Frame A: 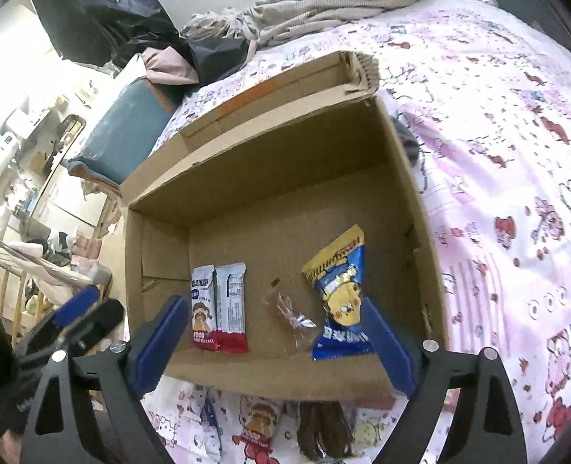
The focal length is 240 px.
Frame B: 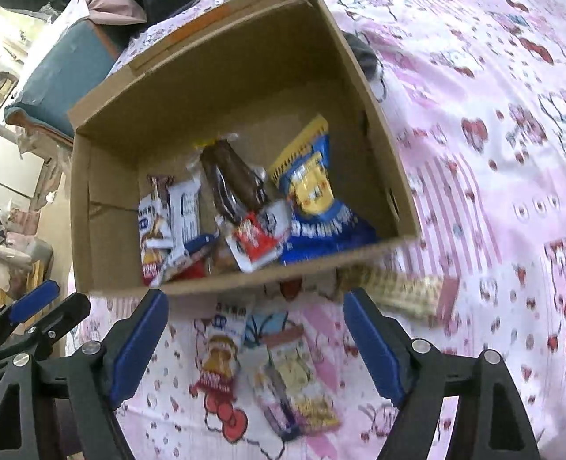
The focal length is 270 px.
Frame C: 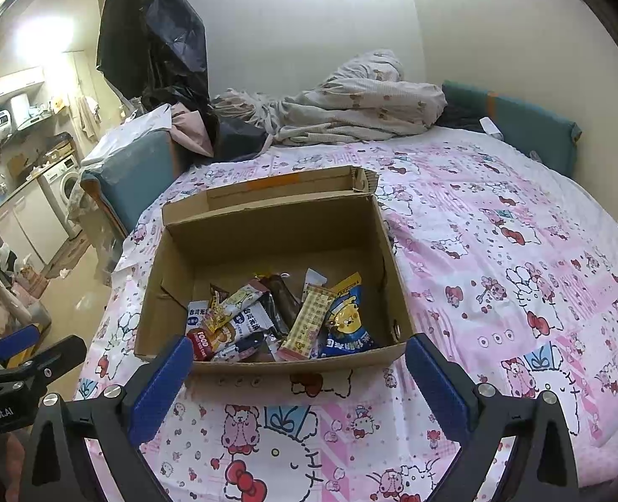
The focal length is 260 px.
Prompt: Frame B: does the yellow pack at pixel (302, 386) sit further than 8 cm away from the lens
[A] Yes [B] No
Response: [A] Yes

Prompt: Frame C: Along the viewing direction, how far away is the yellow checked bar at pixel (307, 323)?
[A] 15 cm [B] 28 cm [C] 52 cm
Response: [B] 28 cm

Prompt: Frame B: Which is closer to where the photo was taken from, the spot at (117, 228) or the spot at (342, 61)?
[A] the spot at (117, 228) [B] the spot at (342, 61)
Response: [B] the spot at (342, 61)

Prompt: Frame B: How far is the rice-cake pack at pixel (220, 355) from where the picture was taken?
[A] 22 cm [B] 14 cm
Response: [A] 22 cm

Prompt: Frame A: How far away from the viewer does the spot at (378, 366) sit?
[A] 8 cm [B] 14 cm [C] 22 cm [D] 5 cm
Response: [B] 14 cm

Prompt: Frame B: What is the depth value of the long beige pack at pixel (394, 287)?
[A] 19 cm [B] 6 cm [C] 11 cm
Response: [A] 19 cm

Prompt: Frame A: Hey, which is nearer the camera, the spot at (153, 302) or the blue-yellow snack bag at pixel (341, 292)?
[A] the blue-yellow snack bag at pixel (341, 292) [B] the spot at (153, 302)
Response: [A] the blue-yellow snack bag at pixel (341, 292)

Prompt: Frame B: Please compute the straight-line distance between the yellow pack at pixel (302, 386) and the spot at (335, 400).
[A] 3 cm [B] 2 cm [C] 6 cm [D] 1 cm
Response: [A] 3 cm

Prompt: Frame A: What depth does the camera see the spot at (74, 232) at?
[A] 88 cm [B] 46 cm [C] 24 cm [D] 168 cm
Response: [D] 168 cm

